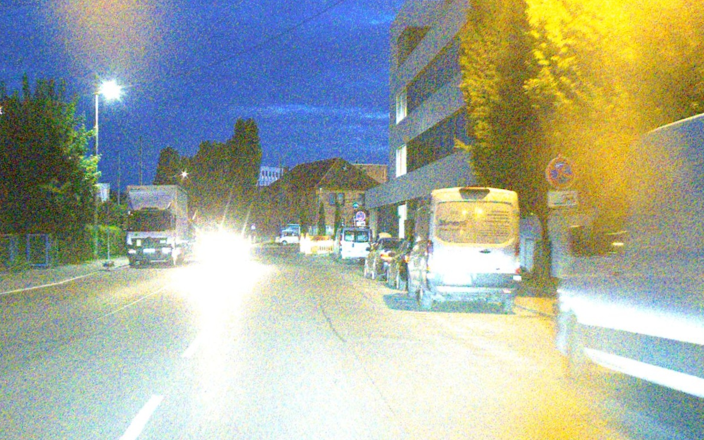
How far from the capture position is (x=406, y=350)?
13.0 meters

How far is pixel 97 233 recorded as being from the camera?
54545mm

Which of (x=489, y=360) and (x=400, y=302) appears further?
(x=400, y=302)

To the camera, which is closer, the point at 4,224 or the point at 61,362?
the point at 61,362

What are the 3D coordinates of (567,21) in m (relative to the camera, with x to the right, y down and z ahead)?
(4.78, -4.20, 21.78)

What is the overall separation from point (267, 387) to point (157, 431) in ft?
7.48

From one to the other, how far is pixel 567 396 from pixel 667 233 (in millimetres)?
1882

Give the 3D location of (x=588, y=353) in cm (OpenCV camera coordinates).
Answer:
(249, 135, 1031)

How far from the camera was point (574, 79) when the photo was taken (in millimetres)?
22239

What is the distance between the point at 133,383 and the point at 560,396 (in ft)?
13.9

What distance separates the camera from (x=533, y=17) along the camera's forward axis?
73.2 ft

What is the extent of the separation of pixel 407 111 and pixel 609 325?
52.3m

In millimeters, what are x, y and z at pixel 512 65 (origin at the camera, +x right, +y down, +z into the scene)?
(4604, -4231, 28136)

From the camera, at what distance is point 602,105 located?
20985 millimetres

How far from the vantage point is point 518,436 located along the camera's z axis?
7.42 m

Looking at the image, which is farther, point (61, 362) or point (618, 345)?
point (61, 362)

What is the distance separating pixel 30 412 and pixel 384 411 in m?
3.05

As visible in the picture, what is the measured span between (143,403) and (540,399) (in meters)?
3.70

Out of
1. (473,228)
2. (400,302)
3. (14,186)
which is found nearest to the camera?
(473,228)

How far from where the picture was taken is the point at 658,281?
8.59 m

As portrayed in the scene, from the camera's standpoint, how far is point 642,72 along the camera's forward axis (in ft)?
50.4

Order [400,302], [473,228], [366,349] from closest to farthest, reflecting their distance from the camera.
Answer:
[366,349] < [473,228] < [400,302]

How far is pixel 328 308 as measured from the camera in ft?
66.2
